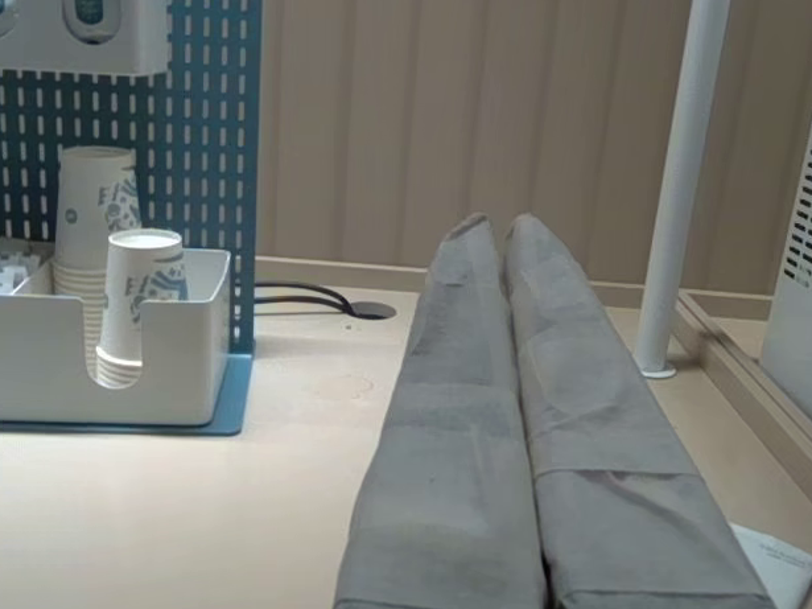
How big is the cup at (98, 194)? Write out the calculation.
True size ≈ 9.5 cm
Edge pixels: (95, 272), (101, 147)
Size in pixels = sqrt((101 - 95)^2 + (272 - 147)^2) = 125 px
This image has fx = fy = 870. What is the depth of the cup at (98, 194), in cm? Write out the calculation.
Depth = focal length * true size / size in pixels = 870 * 9.5 / 125 = 66.1 cm
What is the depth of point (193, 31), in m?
0.699
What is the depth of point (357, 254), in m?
1.030
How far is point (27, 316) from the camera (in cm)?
60.7
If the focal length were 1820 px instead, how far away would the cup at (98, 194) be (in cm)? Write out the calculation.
Depth = focal length * true size / size in pixels = 1820 * 9.5 / 125 = 138.3 cm
